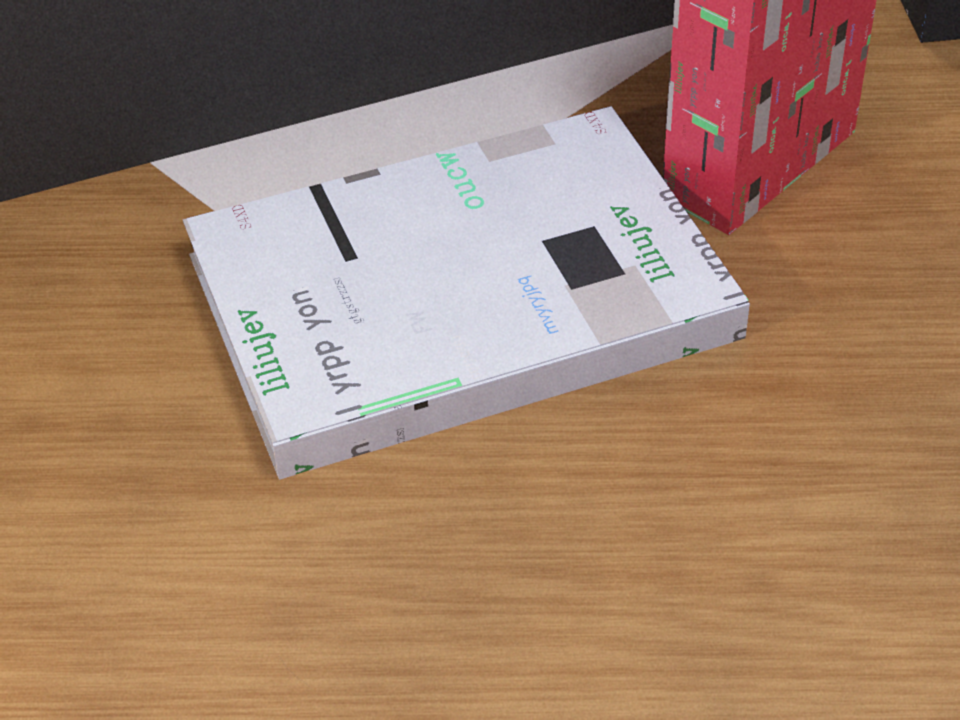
Q: I want to know how far the book at (x=457, y=288) is from the camera. In centimetres, please. No need to be exact.
A: 69 centimetres
Q: I want to know how far the spot at (x=704, y=271) is from the camera. In centimetres, please. No need to be exact.
A: 69 centimetres
Q: I want to know how far the spot at (x=1, y=23) is from the camera. In centimetres, please. No need to be exact.
A: 70 centimetres
Q: I want to know how far the spot at (x=102, y=171) is from the camera. In centimetres, please. No need to be exact.
A: 77 centimetres
Q: I want to know how far the spot at (x=274, y=95) is from the camera. In centimetres, please. No need to be exact.
A: 78 centimetres
